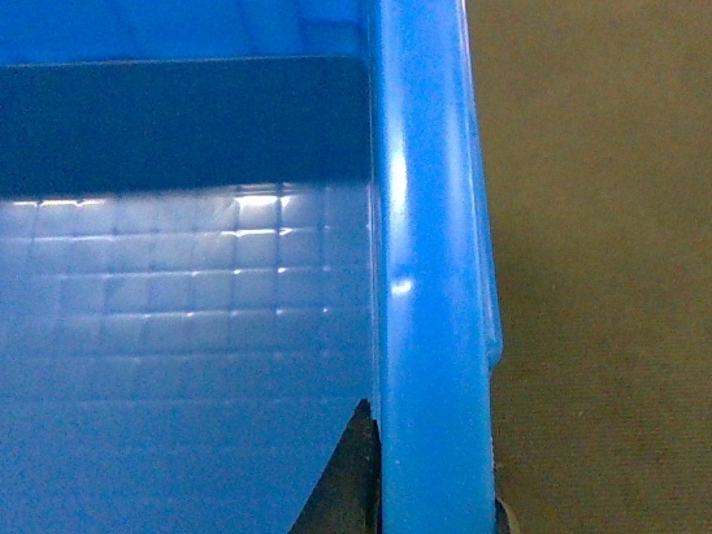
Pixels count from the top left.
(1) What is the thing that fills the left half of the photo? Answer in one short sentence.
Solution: It is a blue plastic bin with a grid pattern inside.
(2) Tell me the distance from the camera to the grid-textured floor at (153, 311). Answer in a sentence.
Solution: Measured from the camera, the grid-textured floor at (153, 311) is 24.9 cm away.
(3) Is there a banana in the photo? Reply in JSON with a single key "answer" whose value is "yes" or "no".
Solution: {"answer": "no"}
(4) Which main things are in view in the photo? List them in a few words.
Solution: blue plastic bin, brown surface, dark gripper part
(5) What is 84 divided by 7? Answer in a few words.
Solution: twelve
